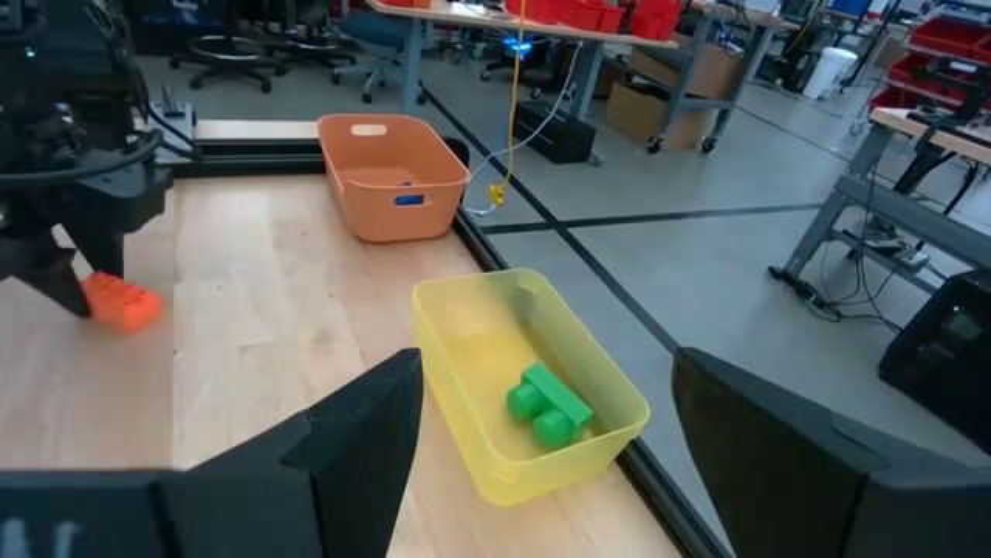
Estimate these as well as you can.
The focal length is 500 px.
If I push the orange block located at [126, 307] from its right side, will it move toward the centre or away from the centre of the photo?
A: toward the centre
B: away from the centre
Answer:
B
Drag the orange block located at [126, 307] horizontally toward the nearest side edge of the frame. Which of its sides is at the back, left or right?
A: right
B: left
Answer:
A
